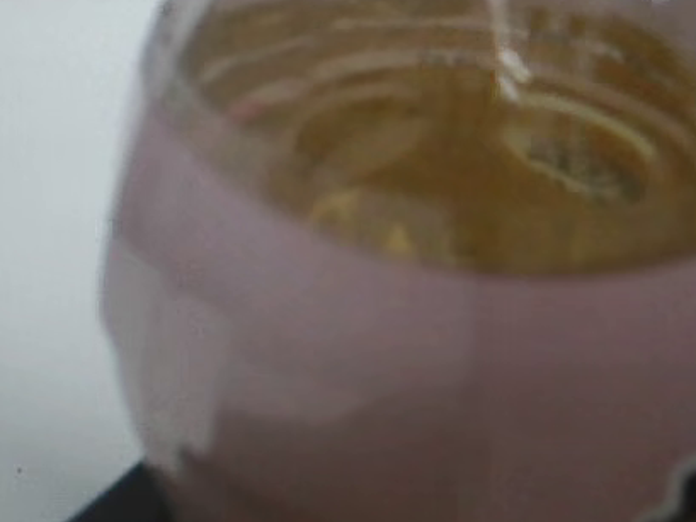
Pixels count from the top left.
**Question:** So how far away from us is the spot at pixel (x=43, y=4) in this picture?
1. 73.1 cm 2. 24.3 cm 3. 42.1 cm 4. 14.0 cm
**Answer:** 3. 42.1 cm

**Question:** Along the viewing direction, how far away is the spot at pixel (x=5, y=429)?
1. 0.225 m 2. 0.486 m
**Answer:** 1. 0.225 m

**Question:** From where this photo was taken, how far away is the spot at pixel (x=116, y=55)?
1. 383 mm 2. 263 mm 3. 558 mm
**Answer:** 1. 383 mm

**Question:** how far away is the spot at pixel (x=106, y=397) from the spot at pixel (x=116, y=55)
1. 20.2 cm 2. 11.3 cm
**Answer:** 1. 20.2 cm

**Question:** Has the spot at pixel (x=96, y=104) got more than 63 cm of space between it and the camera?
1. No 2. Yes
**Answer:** 1. No

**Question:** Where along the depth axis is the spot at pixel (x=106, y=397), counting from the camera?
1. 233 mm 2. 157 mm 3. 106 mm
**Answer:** 1. 233 mm

